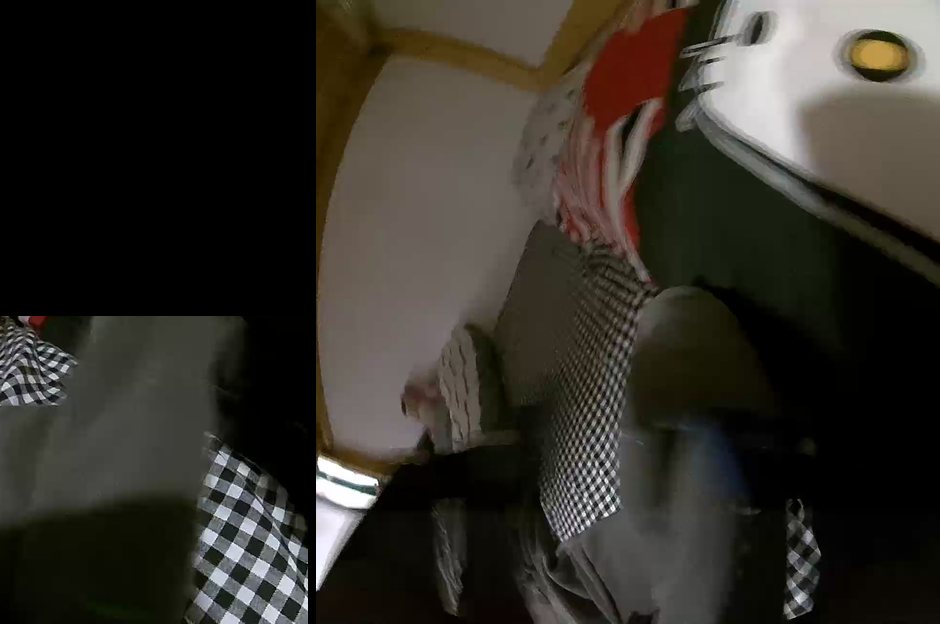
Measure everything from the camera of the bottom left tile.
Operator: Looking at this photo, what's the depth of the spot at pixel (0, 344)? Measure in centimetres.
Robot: 28.1 cm
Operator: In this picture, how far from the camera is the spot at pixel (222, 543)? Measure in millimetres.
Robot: 159 mm
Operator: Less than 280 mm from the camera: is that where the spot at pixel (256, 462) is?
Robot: Yes
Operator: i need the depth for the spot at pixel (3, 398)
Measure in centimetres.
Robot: 20.1 cm
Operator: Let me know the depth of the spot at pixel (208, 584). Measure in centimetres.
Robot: 14.3 cm
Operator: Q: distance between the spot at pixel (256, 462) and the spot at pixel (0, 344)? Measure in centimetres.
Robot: 25.0 cm
